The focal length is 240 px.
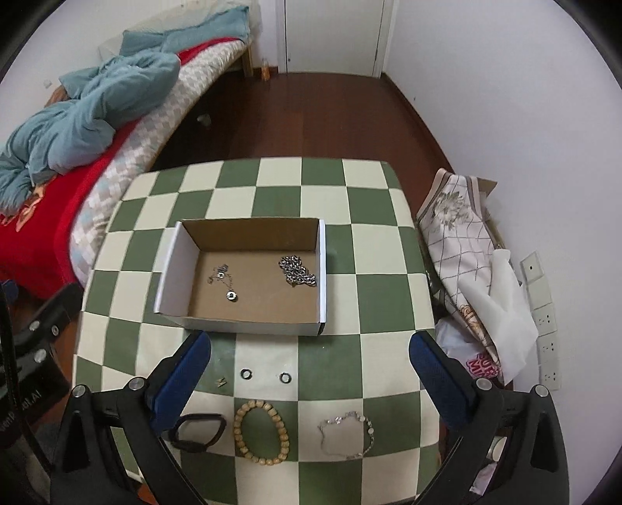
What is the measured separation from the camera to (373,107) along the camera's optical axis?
1399mm

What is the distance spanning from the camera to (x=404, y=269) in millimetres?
328

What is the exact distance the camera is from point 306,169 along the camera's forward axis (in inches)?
16.27

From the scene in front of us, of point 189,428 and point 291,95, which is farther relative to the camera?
point 291,95

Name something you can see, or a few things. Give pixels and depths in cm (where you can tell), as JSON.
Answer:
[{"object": "black band", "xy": [198, 427]}, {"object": "open cardboard box", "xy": [177, 268], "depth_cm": 26.5}, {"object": "green-and-white checked table", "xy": [366, 280], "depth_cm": 31.9}, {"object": "heavy silver chain", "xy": [296, 271]}, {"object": "thin pendant necklace", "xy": [232, 296]}, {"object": "tiny stud", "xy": [221, 383], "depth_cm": 25.3}]

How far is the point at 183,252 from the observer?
281 millimetres

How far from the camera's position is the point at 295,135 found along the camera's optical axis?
3.884ft

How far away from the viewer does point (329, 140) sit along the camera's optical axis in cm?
116.7

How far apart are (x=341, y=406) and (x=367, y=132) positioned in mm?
1394

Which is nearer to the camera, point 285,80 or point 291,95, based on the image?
point 291,95

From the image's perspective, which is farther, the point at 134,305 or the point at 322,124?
the point at 322,124

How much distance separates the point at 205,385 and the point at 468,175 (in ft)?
3.948

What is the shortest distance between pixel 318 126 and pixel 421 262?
1.212 m

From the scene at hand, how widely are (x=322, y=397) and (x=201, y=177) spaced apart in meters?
0.422

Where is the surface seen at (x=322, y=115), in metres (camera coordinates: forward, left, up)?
(1.295, -0.079, 0.931)

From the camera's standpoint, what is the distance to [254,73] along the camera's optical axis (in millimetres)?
1642

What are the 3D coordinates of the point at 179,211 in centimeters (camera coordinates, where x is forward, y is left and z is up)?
(36.9, 22.7, 9.3)

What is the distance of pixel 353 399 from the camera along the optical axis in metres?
0.250
